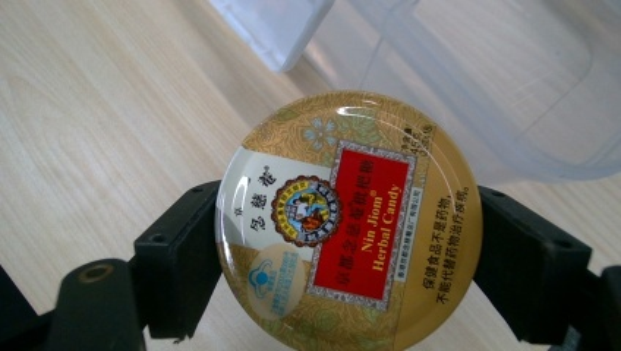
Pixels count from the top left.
Query: How far back from the lens is the round gold candy tin at pixel <352, 225>, in mm?
Result: 80
Query: Depth to the spot at <413, 272>, please. [mm]
Result: 79
Query: Estimate the camera's range to the spot at <252, 209>. [mm]
Result: 81
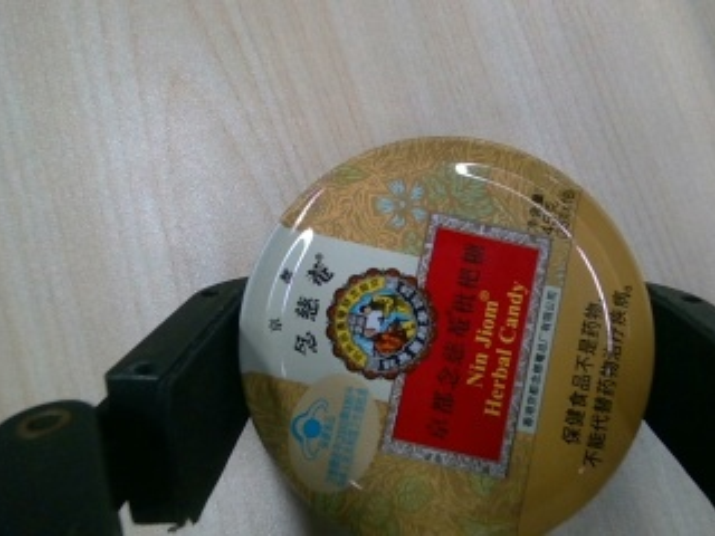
Query: How far back from the lens is the round candy tin at pixel <445, 336>, in mm?
Result: 80
Query: Depth to the spot at <135, 59>, please. [mm]
Result: 115
Query: Estimate the camera's range to the spot at <396, 501>. [mm]
Result: 78
